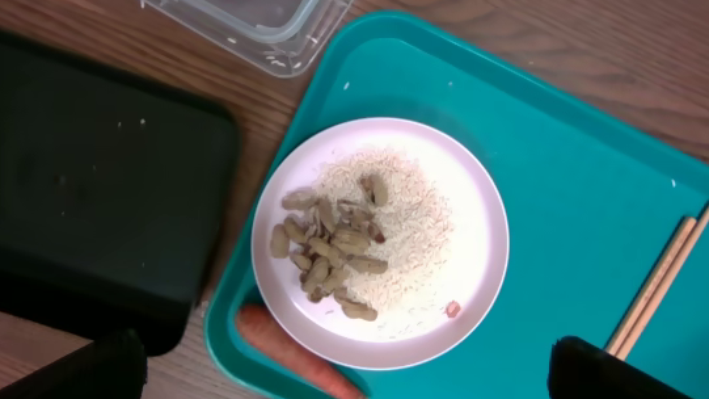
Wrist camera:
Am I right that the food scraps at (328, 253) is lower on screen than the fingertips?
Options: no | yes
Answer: no
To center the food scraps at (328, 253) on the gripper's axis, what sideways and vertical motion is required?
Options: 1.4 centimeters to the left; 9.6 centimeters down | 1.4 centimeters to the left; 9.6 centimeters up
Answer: 1.4 centimeters to the left; 9.6 centimeters down
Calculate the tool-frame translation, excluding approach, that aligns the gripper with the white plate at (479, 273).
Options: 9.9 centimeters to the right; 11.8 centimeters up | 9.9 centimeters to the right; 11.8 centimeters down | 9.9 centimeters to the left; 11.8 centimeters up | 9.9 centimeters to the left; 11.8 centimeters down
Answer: 9.9 centimeters to the right; 11.8 centimeters down
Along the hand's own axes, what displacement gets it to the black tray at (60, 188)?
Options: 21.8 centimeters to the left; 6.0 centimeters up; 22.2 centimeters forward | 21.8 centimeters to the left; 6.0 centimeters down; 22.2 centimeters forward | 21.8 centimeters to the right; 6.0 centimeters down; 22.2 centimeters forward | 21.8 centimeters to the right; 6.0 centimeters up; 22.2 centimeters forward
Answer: 21.8 centimeters to the left; 6.0 centimeters down; 22.2 centimeters forward
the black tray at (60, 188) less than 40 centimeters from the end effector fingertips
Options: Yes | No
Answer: Yes
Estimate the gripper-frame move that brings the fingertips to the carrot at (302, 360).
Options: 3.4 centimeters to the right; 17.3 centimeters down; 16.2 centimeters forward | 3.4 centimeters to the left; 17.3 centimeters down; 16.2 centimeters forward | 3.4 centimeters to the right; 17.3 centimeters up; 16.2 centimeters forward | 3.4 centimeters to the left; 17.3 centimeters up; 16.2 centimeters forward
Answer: 3.4 centimeters to the left; 17.3 centimeters down; 16.2 centimeters forward
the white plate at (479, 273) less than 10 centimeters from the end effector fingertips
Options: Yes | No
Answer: No
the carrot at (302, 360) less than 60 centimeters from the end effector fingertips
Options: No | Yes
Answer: Yes
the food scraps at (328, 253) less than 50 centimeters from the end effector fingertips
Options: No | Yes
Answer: Yes
